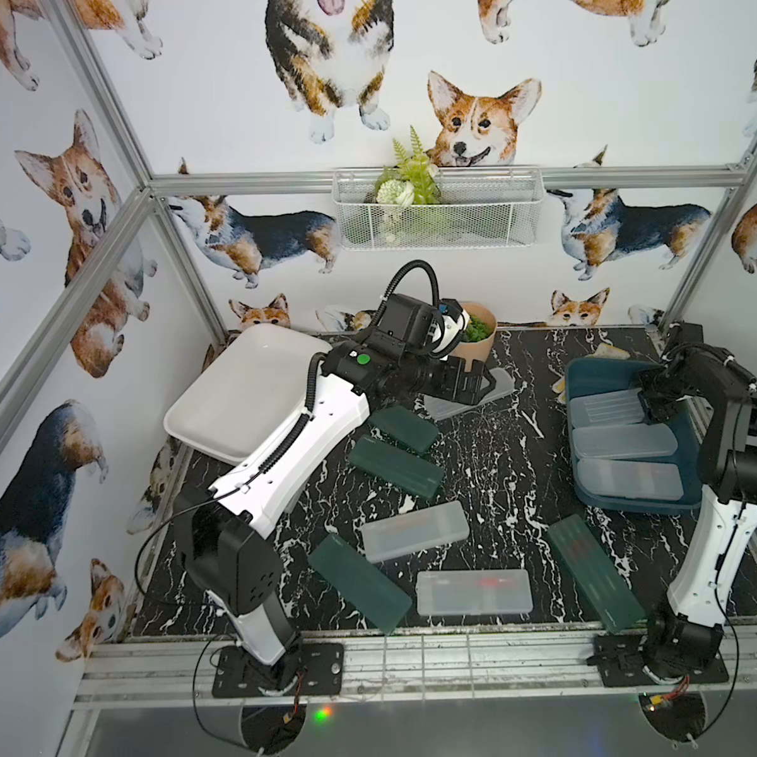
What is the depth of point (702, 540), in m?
0.633
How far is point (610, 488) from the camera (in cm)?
92.9
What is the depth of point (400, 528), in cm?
89.6
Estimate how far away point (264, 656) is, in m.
0.612
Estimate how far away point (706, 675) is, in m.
0.743
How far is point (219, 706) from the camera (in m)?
0.727
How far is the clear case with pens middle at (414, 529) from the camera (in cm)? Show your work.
Edges: (363, 543), (466, 515)
Actual span ≈ 20.0 cm
Span in the image = √((466 - 363)² + (543 - 515)²) = 107 px
Focal length ≈ 470 px
Depth = focal length · actual span / span in the image = 470 · 20.0 / 107 = 87.9 cm
